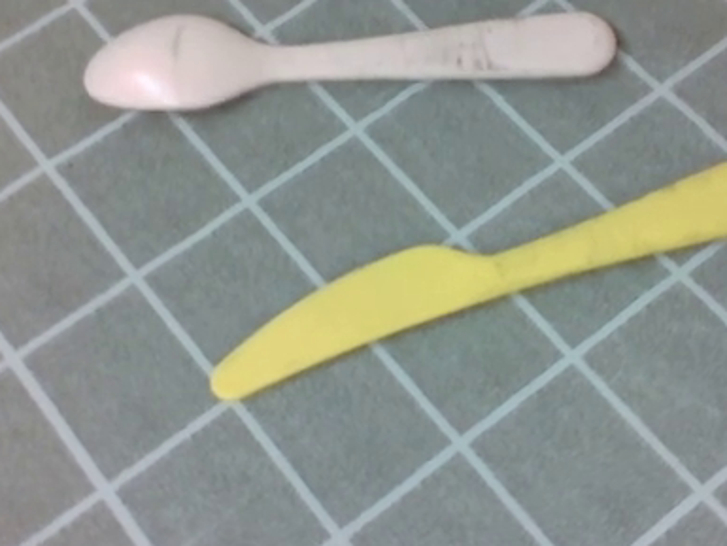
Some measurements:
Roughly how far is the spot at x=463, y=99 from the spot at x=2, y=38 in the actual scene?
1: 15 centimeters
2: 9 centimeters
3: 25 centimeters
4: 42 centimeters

1: 15 centimeters

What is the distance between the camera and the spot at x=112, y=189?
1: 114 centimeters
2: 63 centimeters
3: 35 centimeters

3: 35 centimeters

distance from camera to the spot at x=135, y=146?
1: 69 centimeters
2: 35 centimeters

2: 35 centimeters

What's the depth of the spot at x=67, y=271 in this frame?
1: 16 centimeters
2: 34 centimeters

2: 34 centimeters

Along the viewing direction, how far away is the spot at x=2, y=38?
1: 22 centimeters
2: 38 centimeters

2: 38 centimeters

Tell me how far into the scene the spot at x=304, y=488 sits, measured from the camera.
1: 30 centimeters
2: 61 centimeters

1: 30 centimeters

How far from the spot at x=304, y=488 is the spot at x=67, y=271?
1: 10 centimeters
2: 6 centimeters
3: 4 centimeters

1: 10 centimeters

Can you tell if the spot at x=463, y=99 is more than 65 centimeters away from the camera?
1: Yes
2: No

2: No

